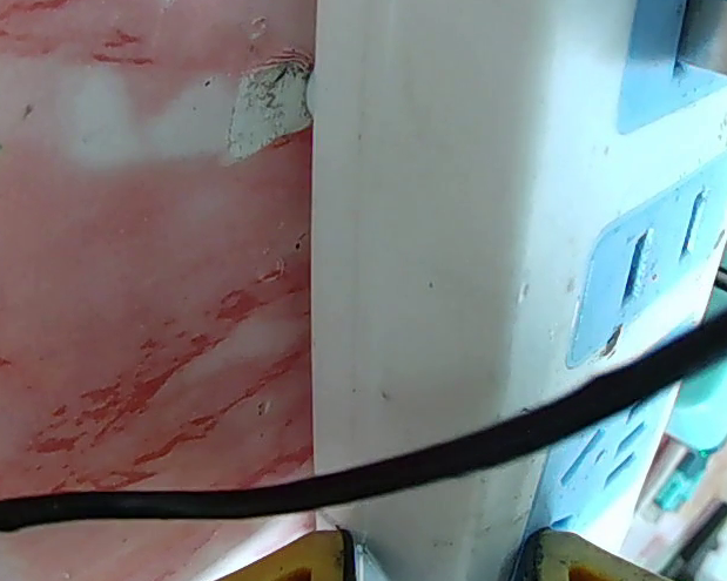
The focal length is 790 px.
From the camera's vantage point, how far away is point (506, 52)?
5.2 cm

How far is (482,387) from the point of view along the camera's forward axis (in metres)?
0.068

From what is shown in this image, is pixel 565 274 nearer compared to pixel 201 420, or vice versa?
pixel 565 274

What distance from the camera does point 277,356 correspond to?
3.47 inches

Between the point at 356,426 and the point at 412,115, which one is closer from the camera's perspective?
the point at 412,115

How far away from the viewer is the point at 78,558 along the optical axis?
0.080 metres

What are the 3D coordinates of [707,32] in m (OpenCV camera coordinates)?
(0.028, -0.021, 0.058)

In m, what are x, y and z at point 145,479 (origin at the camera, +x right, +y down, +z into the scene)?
(-0.024, 0.021, 0.082)

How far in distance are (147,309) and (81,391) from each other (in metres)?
0.010

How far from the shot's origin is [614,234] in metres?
0.067

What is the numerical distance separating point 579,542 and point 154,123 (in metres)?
0.066

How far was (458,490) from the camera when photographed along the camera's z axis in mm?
78

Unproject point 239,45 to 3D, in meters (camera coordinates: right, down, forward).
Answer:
(-0.011, -0.021, 0.066)

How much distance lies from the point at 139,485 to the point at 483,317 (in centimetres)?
4.3

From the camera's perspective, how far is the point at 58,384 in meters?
0.069

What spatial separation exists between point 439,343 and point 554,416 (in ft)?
0.041

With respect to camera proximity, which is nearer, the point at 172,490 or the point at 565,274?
the point at 565,274

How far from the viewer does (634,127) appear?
6.1 centimetres

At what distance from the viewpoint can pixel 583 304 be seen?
0.069 metres

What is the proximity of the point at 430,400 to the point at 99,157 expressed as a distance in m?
0.036
